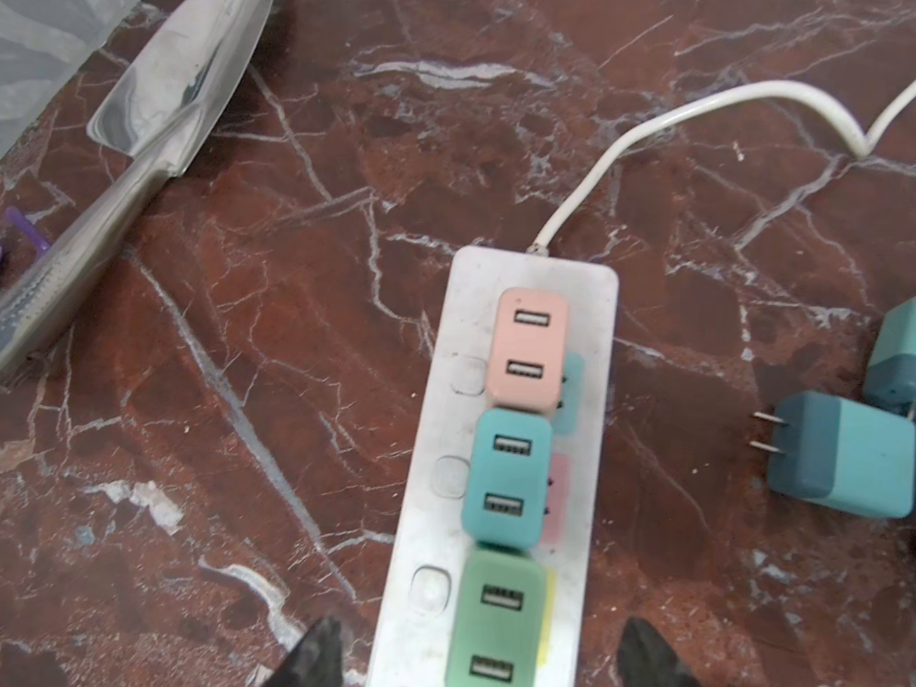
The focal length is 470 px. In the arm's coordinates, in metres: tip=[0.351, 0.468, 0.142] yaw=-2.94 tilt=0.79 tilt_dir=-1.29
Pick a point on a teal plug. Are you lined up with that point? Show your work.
Teal plug: at (509, 477)
Spot straight below the gripper: (491, 607)
Offset right in the picture: about 0.005 m
Offset up in the picture: about 0.037 m
Picture right, in the arm's axes = (cos(yaw), sin(yaw)) = (cos(-2.94), sin(-2.94)) = (-0.980, -0.200)
Picture up, in the arm's axes = (-sin(yaw), cos(yaw)) = (0.200, -0.980)
Move = offset right * picture right + offset up * picture up = 0.005 * (-0.980, -0.200) + 0.037 * (0.200, -0.980) = (0.003, -0.037) m
New position = tip + move = (0.351, 0.468) + (0.003, -0.037) = (0.354, 0.431) m
Distance to move = sqrt(0.003^2 + (-0.037)^2) = 0.037 m
Lined up (within 0.02 m)? 0.037 >= 0.02, so no
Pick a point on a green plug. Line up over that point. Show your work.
Green plug: at (495, 636)
Spot straight below the gripper: (491, 607)
Offset right in the picture: about 0.001 m
Offset up in the picture: about -0.007 m
Picture right, in the arm's axes = (cos(yaw), sin(yaw)) = (cos(-2.94), sin(-2.94)) = (-0.980, -0.200)
Picture up, in the arm's axes = (-sin(yaw), cos(yaw)) = (0.200, -0.980)
Move = offset right * picture right + offset up * picture up = 0.001 * (-0.980, -0.200) + (-0.007) * (0.200, -0.980) = (-0.002, 0.007) m
New position = tip + move = (0.351, 0.468) + (-0.002, 0.007) = (0.349, 0.475) m
Distance to move = sqrt((-0.002)^2 + 0.007^2) = 0.007 m
Lined up before the move (within 0.02 m)? 0.007 < 0.02, so yes
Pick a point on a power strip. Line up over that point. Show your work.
Power strip: at (424, 527)
Spot straight below the gripper: (491, 607)
Offset right in the picture: about -0.030 m
Offset up in the picture: about 0.023 m
Picture right, in the arm's axes = (cos(yaw), sin(yaw)) = (cos(-2.94), sin(-2.94)) = (-0.980, -0.200)
Picture up, in the arm's axes = (-sin(yaw), cos(yaw)) = (0.200, -0.980)
Move = offset right * picture right + offset up * picture up = -0.030 * (-0.980, -0.200) + 0.023 * (0.200, -0.980) = (0.034, -0.017) m
New position = tip + move = (0.351, 0.468) + (0.034, -0.017) = (0.385, 0.451) m
Distance to move = sqrt(0.034^2 + (-0.017)^2) = 0.038 m
Lined up before the move (within 0.02 m)? 0.038 >= 0.02, so no
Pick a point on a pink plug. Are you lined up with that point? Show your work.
Pink plug: at (529, 351)
Spot straight below the gripper: (491, 607)
Offset right in the picture: about 0.013 m
Offset up in the picture: about 0.076 m
Picture right, in the arm's axes = (cos(yaw), sin(yaw)) = (cos(-2.94), sin(-2.94)) = (-0.980, -0.200)
Picture up, in the arm's axes = (-sin(yaw), cos(yaw)) = (0.200, -0.980)
Move = offset right * picture right + offset up * picture up = 0.013 * (-0.980, -0.200) + 0.076 * (0.200, -0.980) = (0.002, -0.077) m
New position = tip + move = (0.351, 0.468) + (0.002, -0.077) = (0.353, 0.391) m
Distance to move = sqrt(0.002^2 + (-0.077)^2) = 0.077 m
Lined up (within 0.02 m)? 0.077 >= 0.02, so no
